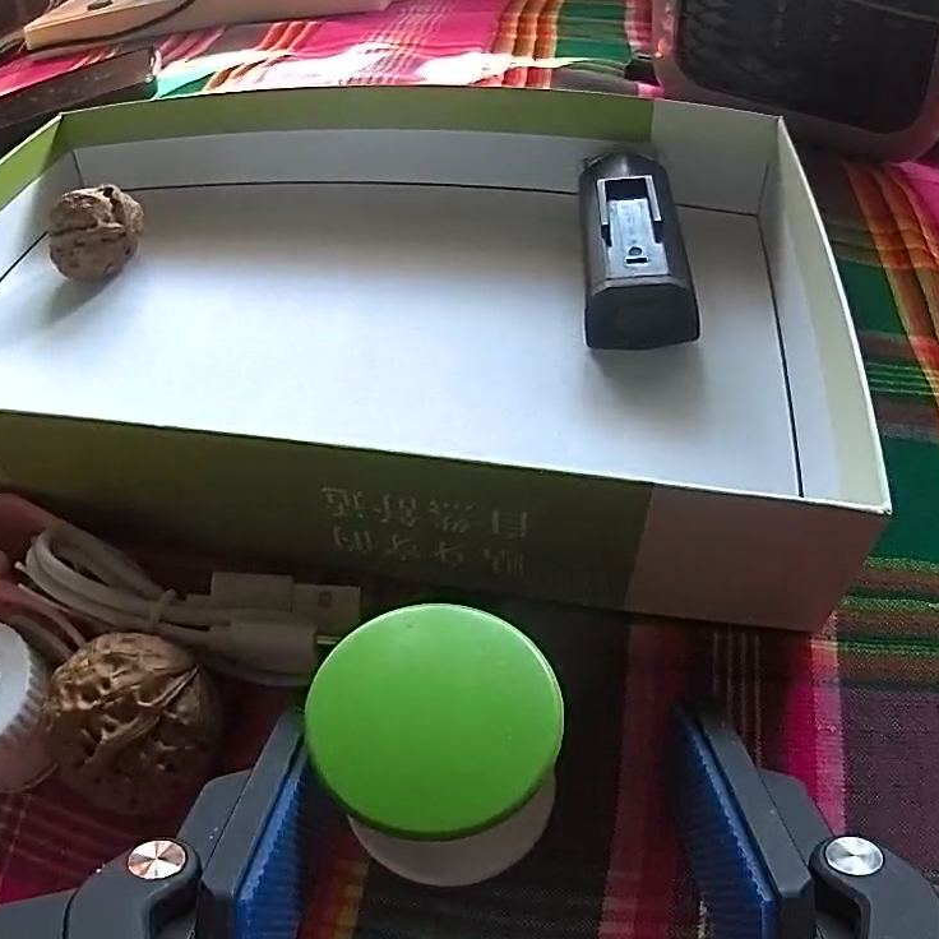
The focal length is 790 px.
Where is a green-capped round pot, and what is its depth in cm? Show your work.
Location: (433, 726)
Opposite edges: (341, 808), (553, 670)
Apparent size = sqrt((553 - 341)^2 + (808 - 670)^2) = 253 px
Real size ≈ 3.2 cm
Distance = focal length * real size / apparent size = 790 * 3.2 / 253 = 10.0 cm
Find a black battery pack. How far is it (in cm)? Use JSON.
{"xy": [635, 266], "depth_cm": 17.1}
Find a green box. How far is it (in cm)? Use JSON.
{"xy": [246, 482], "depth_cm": 12.4}
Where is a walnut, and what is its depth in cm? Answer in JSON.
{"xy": [97, 231], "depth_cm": 19.0}
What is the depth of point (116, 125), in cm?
22.2
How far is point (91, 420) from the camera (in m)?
0.118
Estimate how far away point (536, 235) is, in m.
0.211
